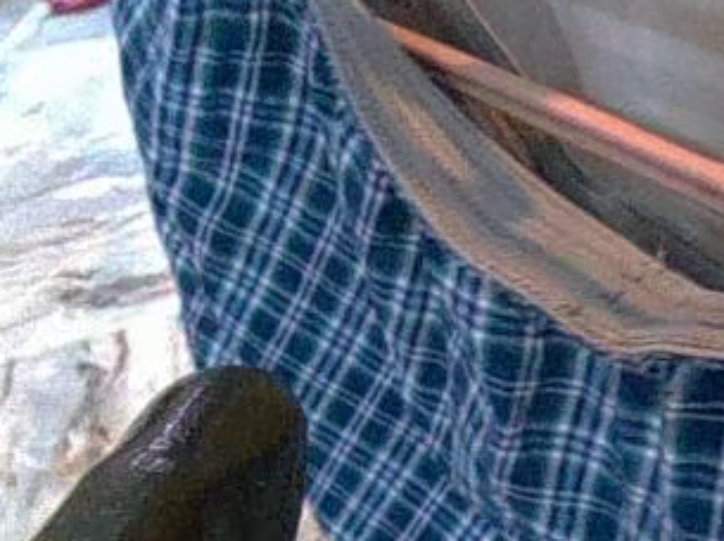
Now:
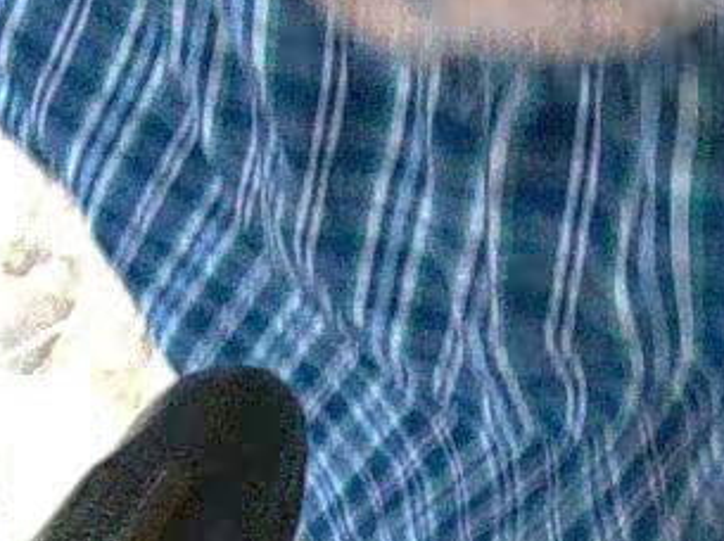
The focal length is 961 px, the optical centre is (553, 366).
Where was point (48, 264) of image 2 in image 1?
hidden
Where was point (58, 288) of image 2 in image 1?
hidden
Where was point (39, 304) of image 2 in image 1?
hidden
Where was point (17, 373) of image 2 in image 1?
out of view
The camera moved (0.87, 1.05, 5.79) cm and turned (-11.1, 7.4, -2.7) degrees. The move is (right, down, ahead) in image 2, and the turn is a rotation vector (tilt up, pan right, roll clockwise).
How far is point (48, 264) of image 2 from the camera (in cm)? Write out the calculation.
Match in image 1: hidden, so can't triangulate
Depth by eye ≈ 88.0 cm
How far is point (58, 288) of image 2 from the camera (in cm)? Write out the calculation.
Match in image 1: hidden, so can't triangulate
Depth by eye ≈ 86.6 cm
